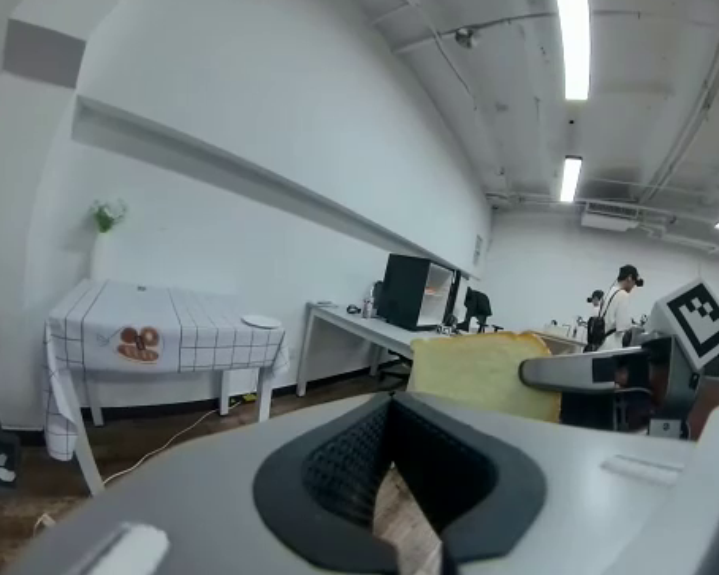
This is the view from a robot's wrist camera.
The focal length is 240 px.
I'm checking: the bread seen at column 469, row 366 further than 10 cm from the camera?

Yes

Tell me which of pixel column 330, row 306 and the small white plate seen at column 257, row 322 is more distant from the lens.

Pixel column 330, row 306

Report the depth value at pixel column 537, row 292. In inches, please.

About 157.6 in

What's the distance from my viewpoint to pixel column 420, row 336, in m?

About 1.437 m

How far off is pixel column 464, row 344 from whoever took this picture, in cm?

About 21.1 cm

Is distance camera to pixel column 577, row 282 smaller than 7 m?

Yes

